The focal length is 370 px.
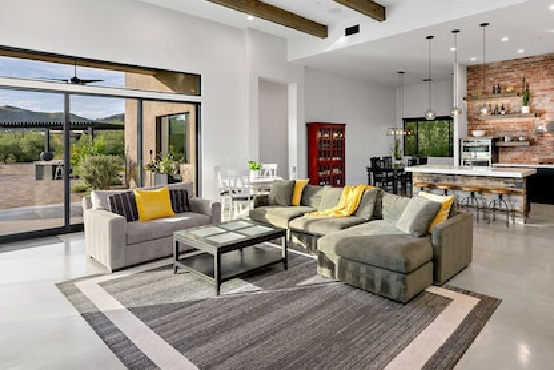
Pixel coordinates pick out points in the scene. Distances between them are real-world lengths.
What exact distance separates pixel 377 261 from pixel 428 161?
9210 mm

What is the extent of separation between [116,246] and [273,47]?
5.67 metres

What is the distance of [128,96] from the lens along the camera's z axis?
662 centimetres

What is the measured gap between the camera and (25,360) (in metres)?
2.78

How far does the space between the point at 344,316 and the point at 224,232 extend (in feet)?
5.54

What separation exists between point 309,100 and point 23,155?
6.00m

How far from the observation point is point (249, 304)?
11.2 feet

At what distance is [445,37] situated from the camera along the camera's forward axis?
6386 mm

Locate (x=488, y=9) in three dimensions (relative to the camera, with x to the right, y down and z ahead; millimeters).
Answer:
(3151, -2612, 4946)

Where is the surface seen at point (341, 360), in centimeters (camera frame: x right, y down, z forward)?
(44, 113, 251)

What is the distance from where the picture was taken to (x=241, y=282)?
12.8 feet

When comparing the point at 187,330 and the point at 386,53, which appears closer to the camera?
the point at 187,330

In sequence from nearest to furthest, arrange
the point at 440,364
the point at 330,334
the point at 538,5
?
the point at 440,364 → the point at 330,334 → the point at 538,5

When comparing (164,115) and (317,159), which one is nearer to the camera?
(164,115)

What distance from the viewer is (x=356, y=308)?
10.5 ft

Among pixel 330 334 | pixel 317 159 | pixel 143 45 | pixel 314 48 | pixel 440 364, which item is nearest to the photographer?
pixel 440 364

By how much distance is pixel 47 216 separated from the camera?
6.46m

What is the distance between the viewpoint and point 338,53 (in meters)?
7.81

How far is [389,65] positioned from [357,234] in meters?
6.57

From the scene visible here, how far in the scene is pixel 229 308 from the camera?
337cm

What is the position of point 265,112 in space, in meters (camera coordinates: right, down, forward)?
(-0.26, -1.90, 9.58)

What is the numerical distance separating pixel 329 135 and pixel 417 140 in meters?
4.03

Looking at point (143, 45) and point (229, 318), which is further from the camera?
point (143, 45)
